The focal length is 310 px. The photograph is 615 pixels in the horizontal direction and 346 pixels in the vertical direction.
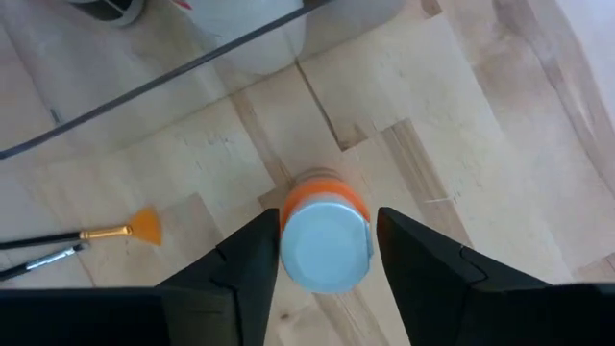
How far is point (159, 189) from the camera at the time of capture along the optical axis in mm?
189

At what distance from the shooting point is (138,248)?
192mm

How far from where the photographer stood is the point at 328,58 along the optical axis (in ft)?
0.588

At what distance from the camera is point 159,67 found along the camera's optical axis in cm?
18.2

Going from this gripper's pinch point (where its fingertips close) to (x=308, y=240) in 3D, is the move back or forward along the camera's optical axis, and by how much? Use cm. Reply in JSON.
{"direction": "back", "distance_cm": 1.9}

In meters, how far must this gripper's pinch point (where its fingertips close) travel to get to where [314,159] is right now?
0.079

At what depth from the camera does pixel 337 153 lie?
0.183m

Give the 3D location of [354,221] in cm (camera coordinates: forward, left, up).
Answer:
(9.0, -1.4, -1.5)

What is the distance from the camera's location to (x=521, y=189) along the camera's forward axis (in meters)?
0.182

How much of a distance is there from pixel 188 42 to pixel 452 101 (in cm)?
15.8

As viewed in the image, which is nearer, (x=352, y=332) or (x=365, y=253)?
(x=365, y=253)

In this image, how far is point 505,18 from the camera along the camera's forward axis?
17.4 centimetres

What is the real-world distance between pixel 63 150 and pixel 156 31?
93 mm

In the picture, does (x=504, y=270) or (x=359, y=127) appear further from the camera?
(x=359, y=127)

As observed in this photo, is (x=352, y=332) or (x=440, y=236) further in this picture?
(x=352, y=332)

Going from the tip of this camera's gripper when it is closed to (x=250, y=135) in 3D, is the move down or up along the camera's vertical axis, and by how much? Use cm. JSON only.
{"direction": "up", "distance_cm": 3.9}

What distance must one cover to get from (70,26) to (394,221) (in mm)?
215

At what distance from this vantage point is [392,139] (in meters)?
0.182

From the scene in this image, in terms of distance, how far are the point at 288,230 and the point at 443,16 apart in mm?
159

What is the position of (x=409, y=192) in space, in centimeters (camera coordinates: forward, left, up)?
(18.4, -6.1, -1.3)

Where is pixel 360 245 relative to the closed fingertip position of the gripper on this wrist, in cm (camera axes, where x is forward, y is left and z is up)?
(-1.8, -0.5, -0.3)

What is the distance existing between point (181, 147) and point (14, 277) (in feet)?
0.450

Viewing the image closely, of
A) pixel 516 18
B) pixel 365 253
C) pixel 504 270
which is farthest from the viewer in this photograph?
pixel 516 18

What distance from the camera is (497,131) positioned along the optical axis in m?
0.179

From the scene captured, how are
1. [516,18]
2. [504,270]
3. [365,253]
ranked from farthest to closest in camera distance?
[516,18], [365,253], [504,270]

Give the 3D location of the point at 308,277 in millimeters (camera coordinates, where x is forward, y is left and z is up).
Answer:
(92, -1, -32)

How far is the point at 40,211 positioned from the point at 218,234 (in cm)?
11.3
